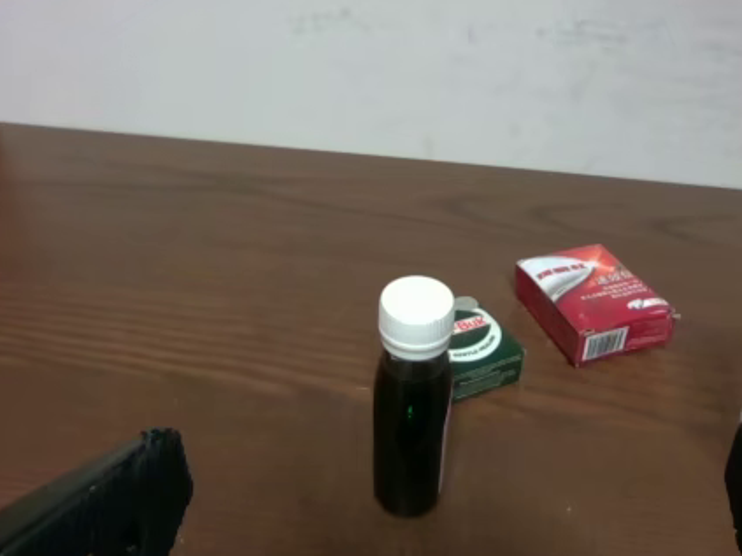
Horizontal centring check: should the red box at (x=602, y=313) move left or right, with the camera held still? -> Left
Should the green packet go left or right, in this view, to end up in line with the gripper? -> Left
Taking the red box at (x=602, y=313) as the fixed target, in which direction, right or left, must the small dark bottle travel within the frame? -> Right
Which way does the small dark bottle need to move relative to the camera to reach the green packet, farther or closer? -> Farther
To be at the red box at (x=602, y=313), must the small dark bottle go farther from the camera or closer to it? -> Farther
